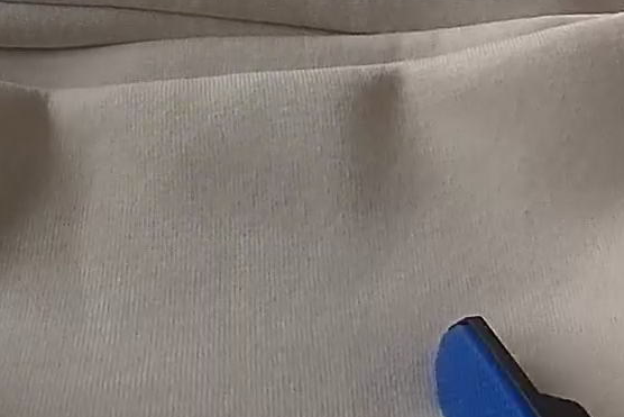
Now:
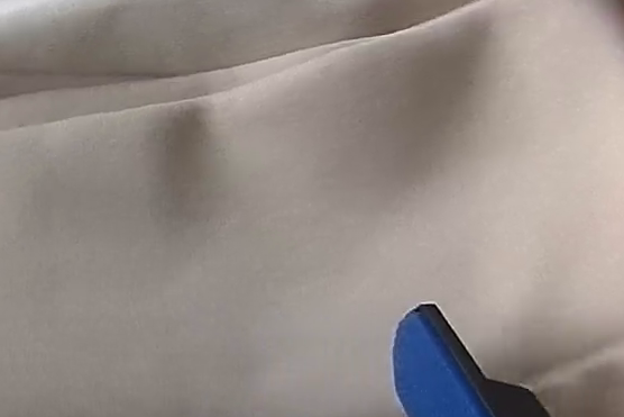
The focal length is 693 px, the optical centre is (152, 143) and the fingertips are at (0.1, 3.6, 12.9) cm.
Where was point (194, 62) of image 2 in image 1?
[386, 20]
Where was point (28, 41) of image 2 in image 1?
out of view
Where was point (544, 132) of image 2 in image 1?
out of view
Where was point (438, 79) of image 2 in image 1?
out of view
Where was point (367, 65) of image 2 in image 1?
[592, 46]
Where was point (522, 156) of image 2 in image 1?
out of view
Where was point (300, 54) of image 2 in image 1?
[511, 24]
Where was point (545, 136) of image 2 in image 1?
out of view
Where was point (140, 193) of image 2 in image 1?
[324, 174]
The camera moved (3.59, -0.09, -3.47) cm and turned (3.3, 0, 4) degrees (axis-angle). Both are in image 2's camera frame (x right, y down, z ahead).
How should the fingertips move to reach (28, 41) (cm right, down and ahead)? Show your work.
In image 1: out of view, so can't triangulate
Depth by eye ≈ 18.2 cm
Right of the camera = (x - centre x) × depth / focal length = (28 - 152) × 18.2 / 693 = -3.3 cm
Down from the camera = (y - centre y) × depth / focal length = (41 - 143) × 18.2 / 693 = -2.7 cm
From the fingertips = (right, down, depth) - fingertips = (-3.3, -2.7, 18.2) - (0.1, 3.6, 12.9) = (-3.4, -6.3, 5.3) cm
Between the fingers? no
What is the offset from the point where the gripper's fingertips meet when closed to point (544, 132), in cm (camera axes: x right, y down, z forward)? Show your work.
In image 1: out of view, so can't triangulate
Depth by eye ≈ 13.8 cm
Right of the camera ≈ 8.9 cm
Down from the camera ≈ -0.3 cm
From the fingertips = (right, down, depth) - fingertips = (8.9, -0.3, 13.8) - (0.1, 3.6, 12.9) = (8.8, -3.9, 0.9) cm
Between the fingers? no
